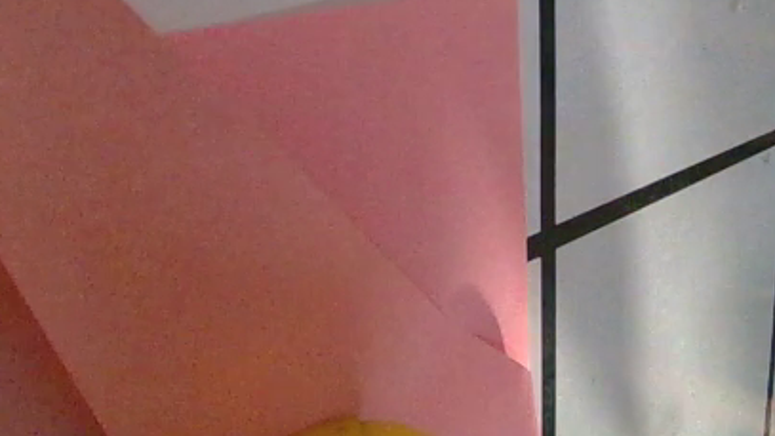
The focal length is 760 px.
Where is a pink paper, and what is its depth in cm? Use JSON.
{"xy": [219, 313], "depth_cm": 7.9}
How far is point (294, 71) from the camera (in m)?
0.081
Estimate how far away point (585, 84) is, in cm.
11.8
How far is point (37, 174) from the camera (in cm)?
6.5
